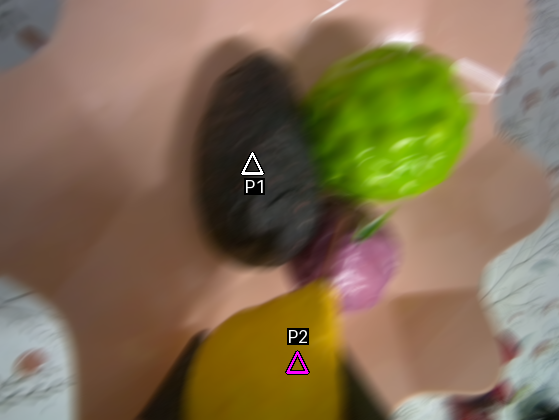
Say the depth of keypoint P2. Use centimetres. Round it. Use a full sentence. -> Looking through the camera, keypoint P2 is about 6 cm away.
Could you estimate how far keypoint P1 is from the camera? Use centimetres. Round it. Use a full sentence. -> Keypoint P1 appears at a camera distance of 9 cm.
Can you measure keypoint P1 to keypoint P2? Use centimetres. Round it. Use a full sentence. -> The real-world distance between keypoint P1 and keypoint P2 is approximately 6 cm.
